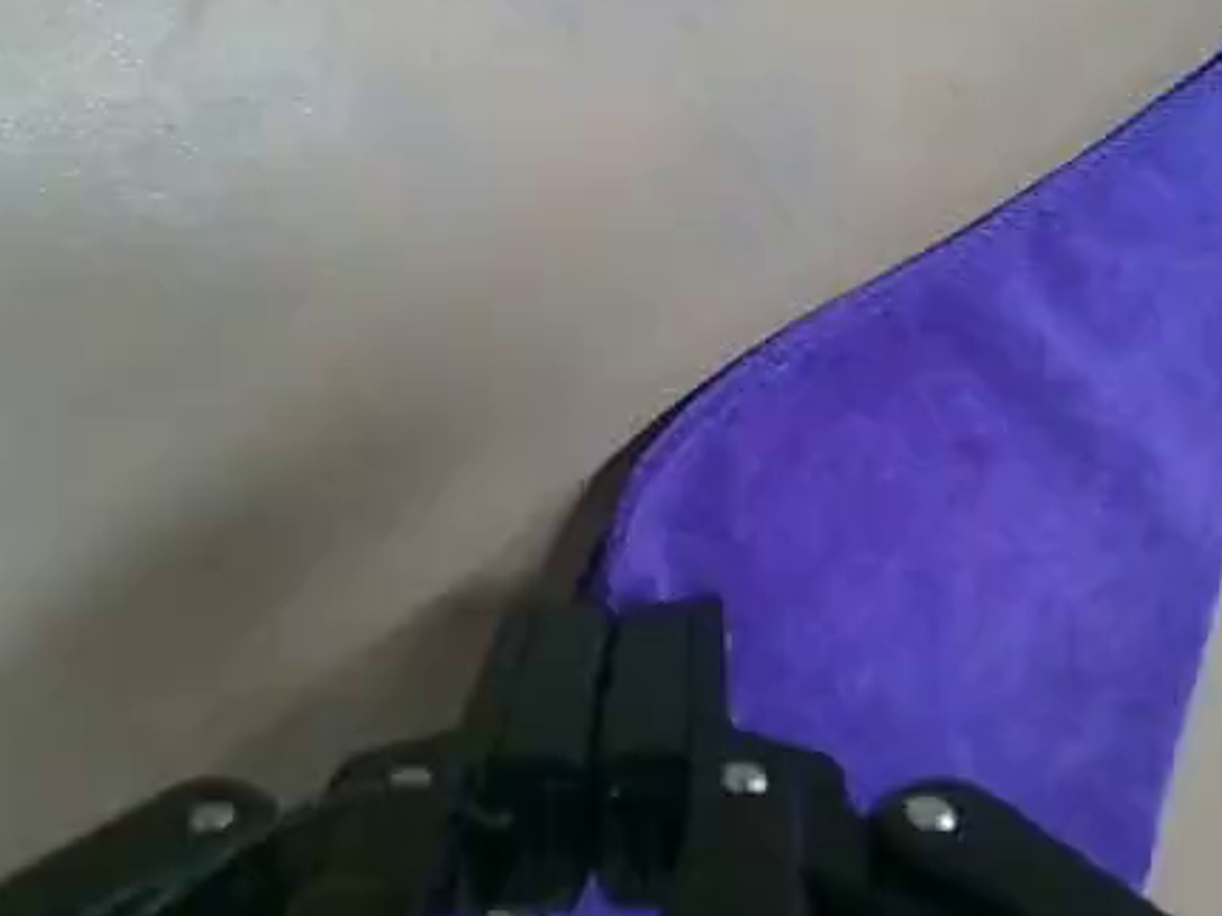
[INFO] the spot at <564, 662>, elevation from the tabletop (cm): 7.6
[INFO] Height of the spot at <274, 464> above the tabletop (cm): 0.0
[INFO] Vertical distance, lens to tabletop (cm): 19.3
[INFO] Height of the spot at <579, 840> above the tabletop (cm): 9.1
